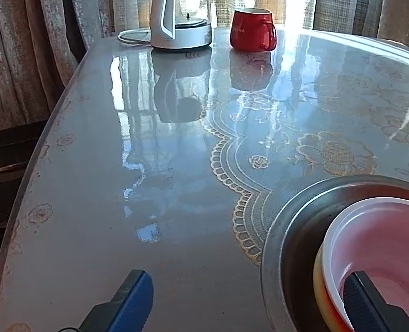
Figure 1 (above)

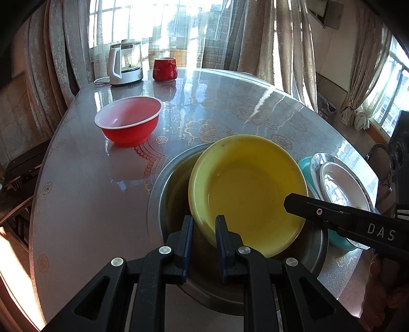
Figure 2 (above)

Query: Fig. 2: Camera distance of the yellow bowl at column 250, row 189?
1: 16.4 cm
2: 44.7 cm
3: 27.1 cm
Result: 1: 16.4 cm
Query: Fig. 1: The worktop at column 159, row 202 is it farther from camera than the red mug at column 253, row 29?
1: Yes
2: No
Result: 2: No
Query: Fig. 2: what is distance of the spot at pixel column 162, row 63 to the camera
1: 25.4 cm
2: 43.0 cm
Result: 2: 43.0 cm
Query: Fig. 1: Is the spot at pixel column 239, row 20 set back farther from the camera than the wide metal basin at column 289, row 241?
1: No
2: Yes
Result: 2: Yes
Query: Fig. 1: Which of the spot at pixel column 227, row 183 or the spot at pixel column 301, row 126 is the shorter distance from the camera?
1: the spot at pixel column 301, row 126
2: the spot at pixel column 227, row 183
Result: 2: the spot at pixel column 227, row 183
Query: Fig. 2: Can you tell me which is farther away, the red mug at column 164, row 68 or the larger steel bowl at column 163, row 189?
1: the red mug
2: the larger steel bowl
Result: 1: the red mug
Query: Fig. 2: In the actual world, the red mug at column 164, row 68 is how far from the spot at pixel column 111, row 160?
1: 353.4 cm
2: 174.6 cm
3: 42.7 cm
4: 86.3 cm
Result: 3: 42.7 cm
